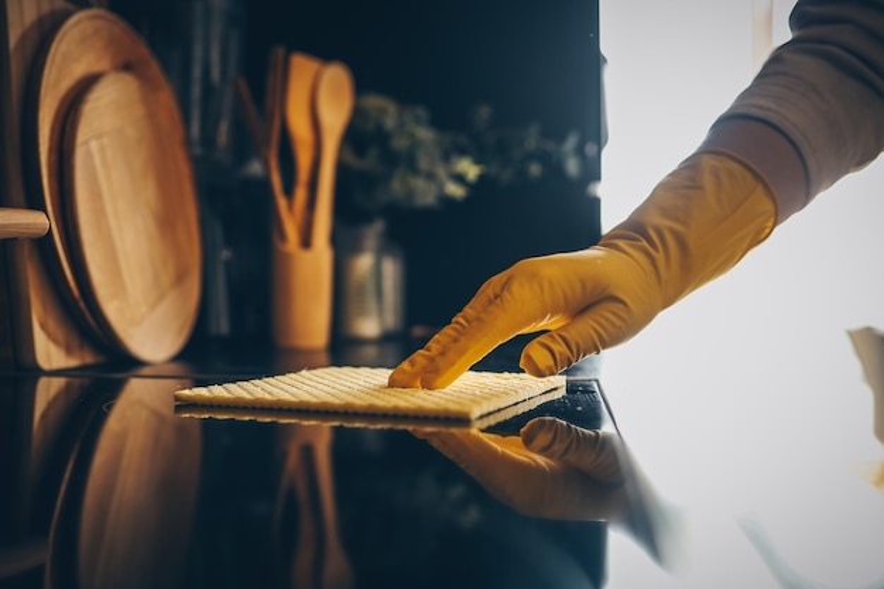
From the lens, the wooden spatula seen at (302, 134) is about 122.2 cm away.
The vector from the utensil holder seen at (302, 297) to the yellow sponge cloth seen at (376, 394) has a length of 43.1 cm.
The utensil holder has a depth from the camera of 119.9 cm.
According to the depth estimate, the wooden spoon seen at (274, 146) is 120.5 cm from the camera.
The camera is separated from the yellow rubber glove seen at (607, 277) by 85.2 cm.
